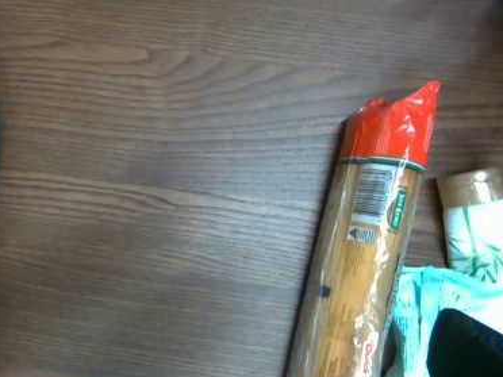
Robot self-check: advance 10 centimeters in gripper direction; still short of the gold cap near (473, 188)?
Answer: yep
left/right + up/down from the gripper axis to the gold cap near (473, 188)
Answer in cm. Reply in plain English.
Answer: Aligning the claw with the gold cap near (473, 188) in the gripper's own frame takes 22.0 centimeters to the right and 8.4 centimeters down.
